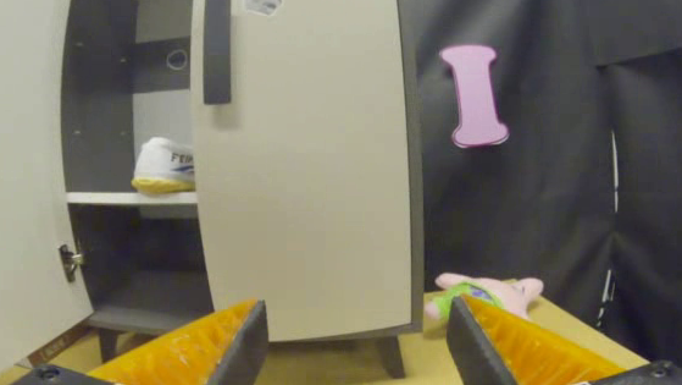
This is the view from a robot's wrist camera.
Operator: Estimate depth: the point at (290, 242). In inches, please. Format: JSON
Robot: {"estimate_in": 17.7}
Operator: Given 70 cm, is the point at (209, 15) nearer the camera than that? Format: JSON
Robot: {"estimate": true}
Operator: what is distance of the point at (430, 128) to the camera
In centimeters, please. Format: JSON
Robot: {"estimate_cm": 95.8}
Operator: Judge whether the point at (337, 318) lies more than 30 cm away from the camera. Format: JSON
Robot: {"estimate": true}
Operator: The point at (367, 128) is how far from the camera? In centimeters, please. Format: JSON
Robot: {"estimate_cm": 44.8}
